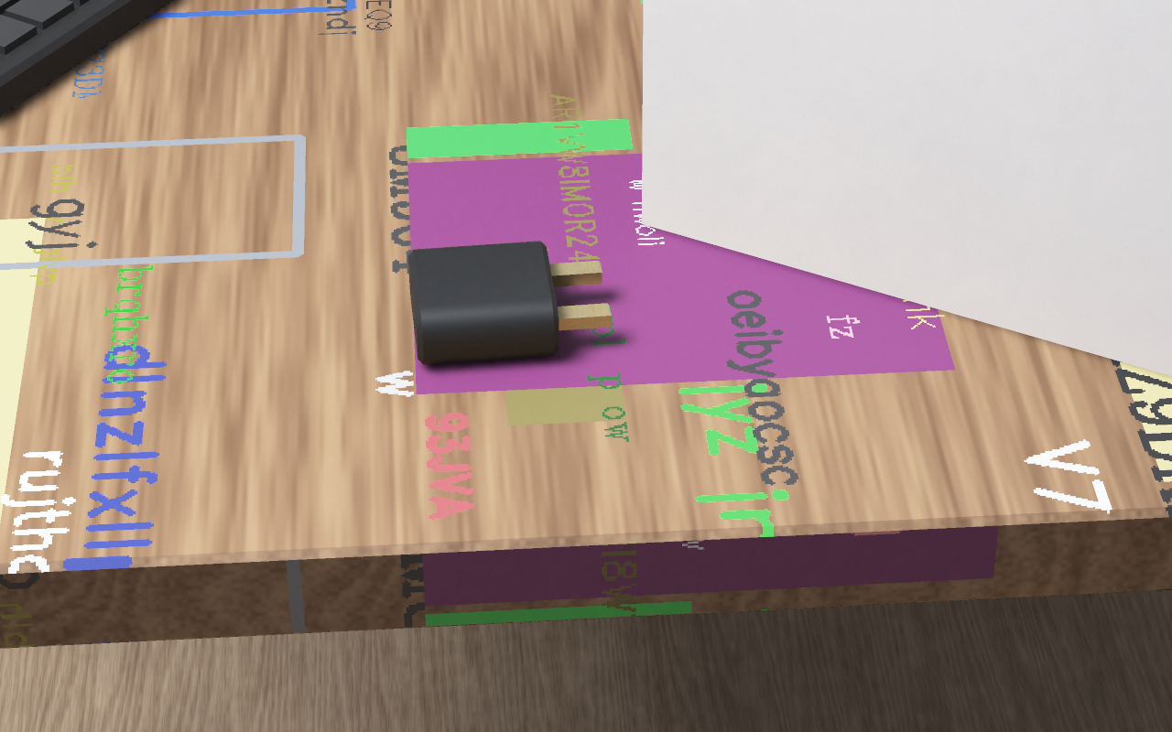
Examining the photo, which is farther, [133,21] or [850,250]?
[133,21]

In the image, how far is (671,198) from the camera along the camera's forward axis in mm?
874

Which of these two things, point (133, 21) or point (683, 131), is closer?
point (683, 131)

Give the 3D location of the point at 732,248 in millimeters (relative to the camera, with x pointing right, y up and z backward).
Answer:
(44, 35, -873)

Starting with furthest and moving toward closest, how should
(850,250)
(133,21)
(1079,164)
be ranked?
1. (133,21)
2. (850,250)
3. (1079,164)

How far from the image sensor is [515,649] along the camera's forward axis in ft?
5.994

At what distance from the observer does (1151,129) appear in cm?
78.1

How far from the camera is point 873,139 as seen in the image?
82.7 cm

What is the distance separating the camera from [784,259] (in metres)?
0.866

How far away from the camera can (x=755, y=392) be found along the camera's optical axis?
817mm

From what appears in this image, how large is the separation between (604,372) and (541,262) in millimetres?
39

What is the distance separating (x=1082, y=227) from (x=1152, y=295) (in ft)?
0.089

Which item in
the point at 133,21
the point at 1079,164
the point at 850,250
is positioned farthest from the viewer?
the point at 133,21

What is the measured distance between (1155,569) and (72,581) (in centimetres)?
28.9

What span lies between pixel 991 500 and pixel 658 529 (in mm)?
90

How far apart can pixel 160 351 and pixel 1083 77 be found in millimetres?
271

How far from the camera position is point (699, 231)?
34.48 inches

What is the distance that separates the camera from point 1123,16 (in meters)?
0.766

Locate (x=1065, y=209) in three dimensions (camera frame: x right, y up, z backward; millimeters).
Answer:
(133, 43, -808)

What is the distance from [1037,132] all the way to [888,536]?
4.77 inches

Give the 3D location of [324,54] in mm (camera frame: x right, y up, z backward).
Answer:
(-87, 104, -971)

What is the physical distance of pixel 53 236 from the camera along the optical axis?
0.883 metres
